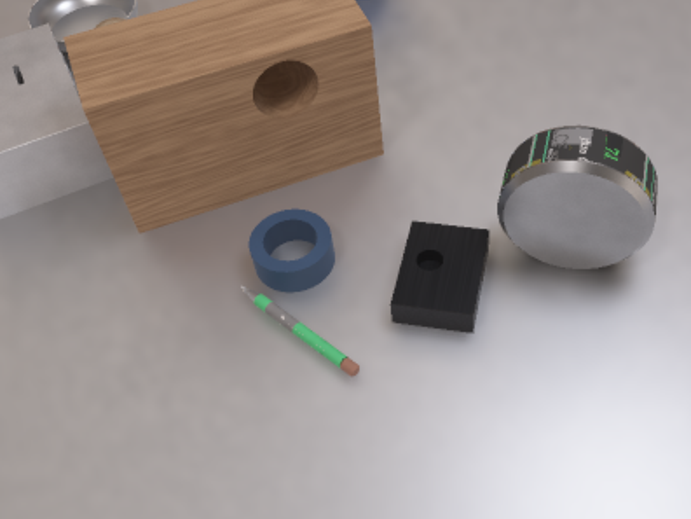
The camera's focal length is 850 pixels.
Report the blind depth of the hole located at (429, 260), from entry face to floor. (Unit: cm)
0.9 centimetres
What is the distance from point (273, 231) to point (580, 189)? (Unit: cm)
18.3 centimetres
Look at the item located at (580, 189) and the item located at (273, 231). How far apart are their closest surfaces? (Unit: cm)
9.8 centimetres
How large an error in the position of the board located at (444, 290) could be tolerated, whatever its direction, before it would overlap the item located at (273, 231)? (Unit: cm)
4.3 centimetres
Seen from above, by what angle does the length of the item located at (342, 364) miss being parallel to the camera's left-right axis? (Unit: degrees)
44 deg
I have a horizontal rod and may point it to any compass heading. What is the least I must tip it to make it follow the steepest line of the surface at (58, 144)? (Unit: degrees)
89 deg
